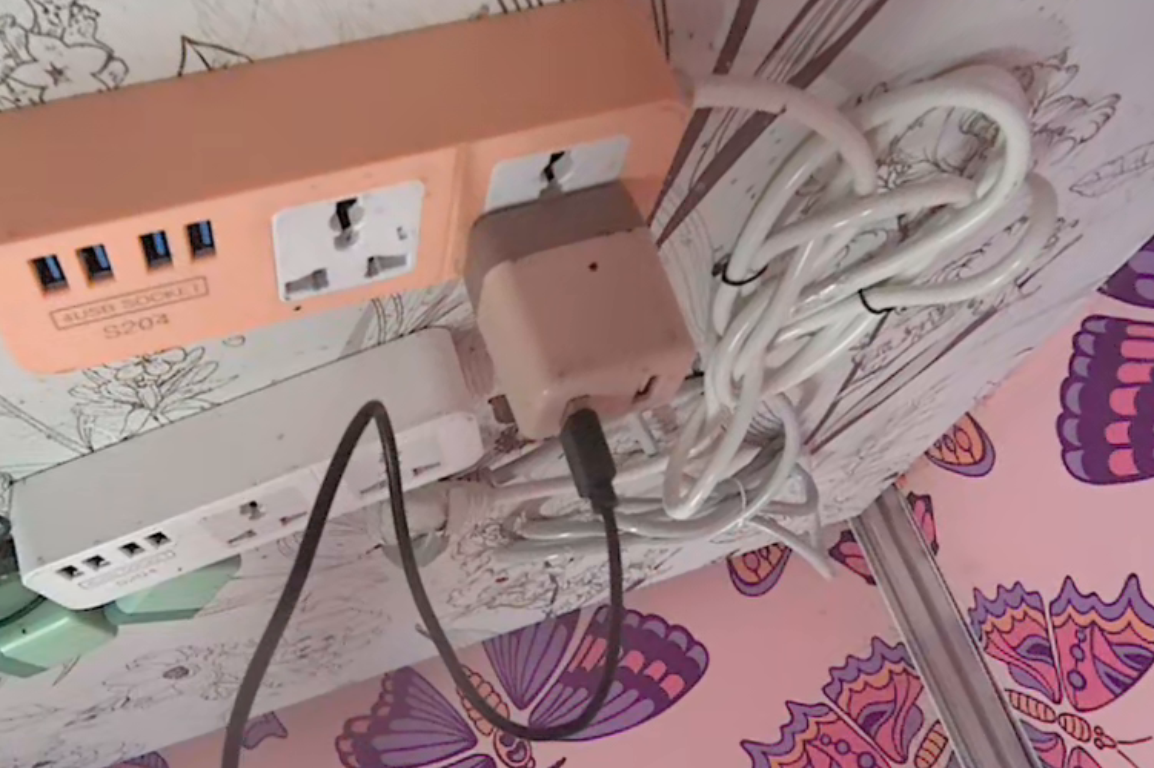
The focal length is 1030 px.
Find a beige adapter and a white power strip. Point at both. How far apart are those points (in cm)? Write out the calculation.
Beige adapter: pixel (570, 321), depth ≈ 23.1 cm
White power strip: pixel (258, 512), depth ≈ 35.0 cm
Gap across the image ≈ 10.1 cm
Depth gap = 35.0 - 23.1 = 11.9 cm
Total distance = √(gap across the image² + depth gap²) = √(10.1² + 11.9²) = 15.6 cm
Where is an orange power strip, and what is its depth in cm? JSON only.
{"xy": [288, 198], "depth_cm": 21.6}
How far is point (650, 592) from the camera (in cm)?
82.8
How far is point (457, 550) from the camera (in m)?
0.558
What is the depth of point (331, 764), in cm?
77.4
